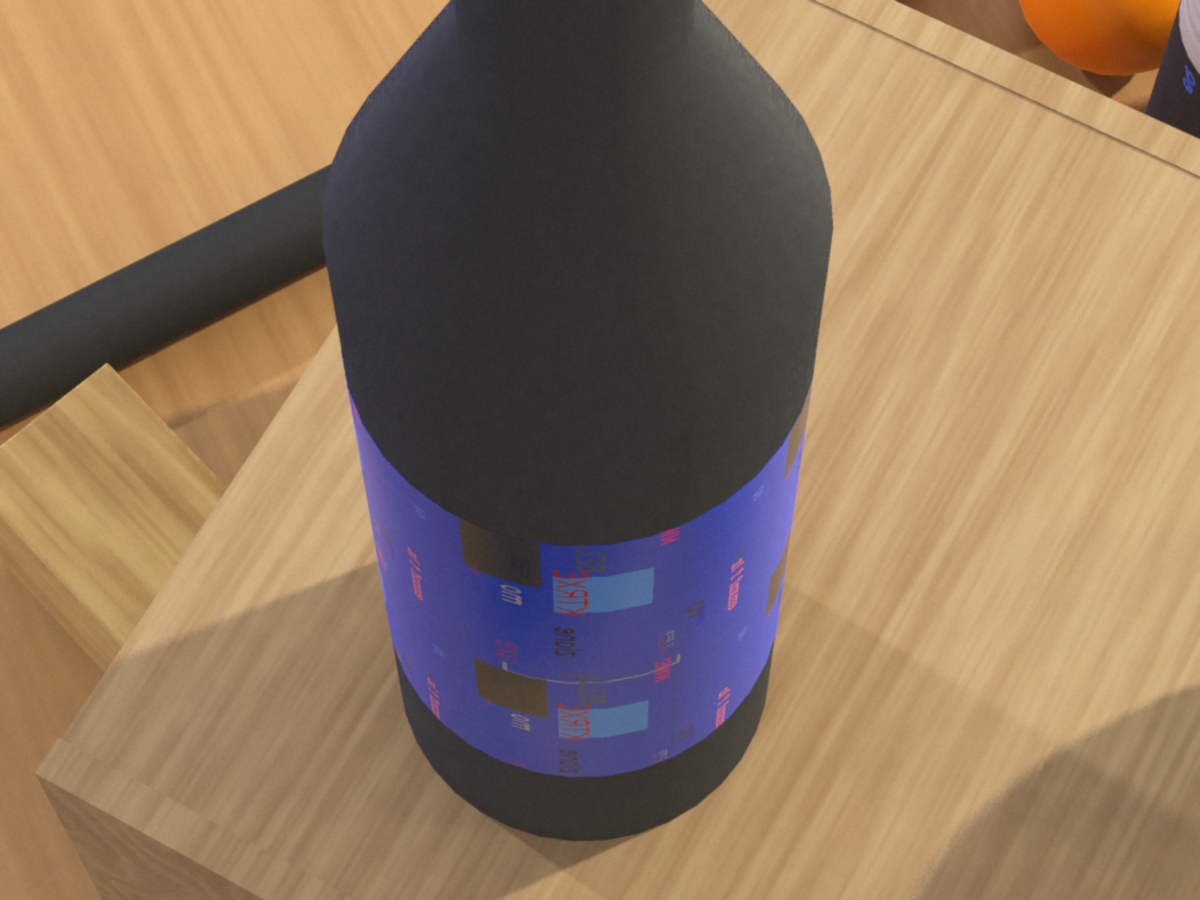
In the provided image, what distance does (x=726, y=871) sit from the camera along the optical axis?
0.59 meters

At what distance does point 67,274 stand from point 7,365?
1.98 inches

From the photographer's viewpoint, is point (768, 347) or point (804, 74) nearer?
point (768, 347)

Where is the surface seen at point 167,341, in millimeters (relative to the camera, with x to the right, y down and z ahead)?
(-124, -31, 856)

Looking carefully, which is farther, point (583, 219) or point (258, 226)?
point (258, 226)

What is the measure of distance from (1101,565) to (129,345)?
1.092 feet

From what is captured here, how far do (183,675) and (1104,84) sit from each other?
1.344ft

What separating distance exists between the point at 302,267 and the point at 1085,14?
0.24 metres

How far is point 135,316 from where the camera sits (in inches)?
33.21

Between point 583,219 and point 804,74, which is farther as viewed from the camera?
point 804,74

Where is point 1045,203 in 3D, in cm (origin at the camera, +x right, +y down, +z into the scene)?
(9.8, -5.4, 65.7)

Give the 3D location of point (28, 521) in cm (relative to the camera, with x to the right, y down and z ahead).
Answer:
(-14.9, 1.9, 77.5)

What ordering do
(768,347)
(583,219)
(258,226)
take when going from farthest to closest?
(258,226)
(768,347)
(583,219)

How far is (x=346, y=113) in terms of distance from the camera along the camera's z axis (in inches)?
35.40

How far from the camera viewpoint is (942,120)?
2.184 feet

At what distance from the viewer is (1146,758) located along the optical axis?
0.60 meters

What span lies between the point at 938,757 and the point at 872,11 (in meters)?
0.18

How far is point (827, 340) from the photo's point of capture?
64.2 cm

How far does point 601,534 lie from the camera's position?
1.493ft

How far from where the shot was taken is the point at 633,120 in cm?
39.0

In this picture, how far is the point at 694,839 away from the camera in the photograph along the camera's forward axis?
1.952 feet

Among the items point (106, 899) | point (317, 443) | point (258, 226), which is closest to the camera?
point (317, 443)

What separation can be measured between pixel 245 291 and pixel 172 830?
11.33 inches
